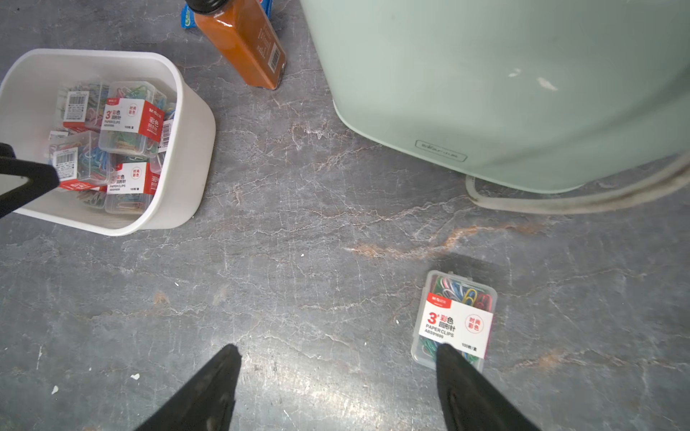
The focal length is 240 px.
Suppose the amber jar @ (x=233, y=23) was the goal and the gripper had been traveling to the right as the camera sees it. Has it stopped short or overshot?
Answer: Overshot
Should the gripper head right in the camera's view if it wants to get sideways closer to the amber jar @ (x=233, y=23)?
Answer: No
